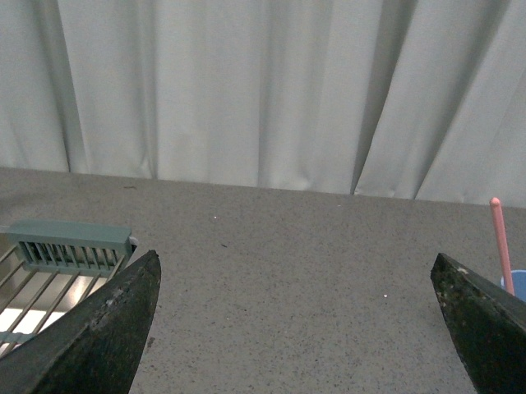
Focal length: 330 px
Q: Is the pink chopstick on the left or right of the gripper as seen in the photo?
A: Easy: right.
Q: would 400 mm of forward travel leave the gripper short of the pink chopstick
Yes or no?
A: no
